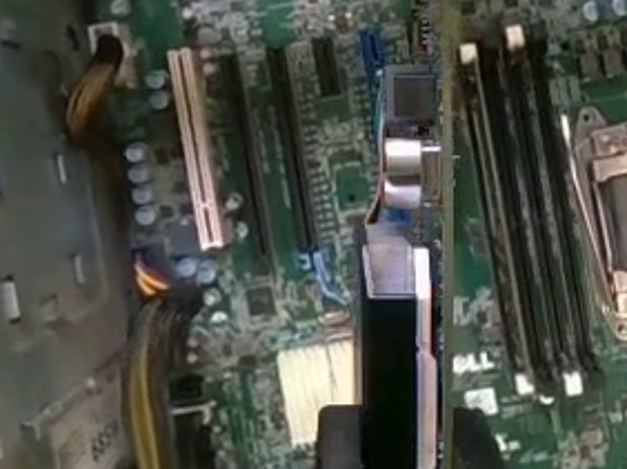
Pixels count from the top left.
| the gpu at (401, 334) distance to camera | 0.147 m. |
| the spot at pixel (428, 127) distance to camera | 0.158 m. |
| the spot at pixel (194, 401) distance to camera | 0.390 m. |
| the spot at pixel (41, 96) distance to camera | 0.319 m. |
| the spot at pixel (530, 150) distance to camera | 0.373 m. |
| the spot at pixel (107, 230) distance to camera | 0.369 m. |
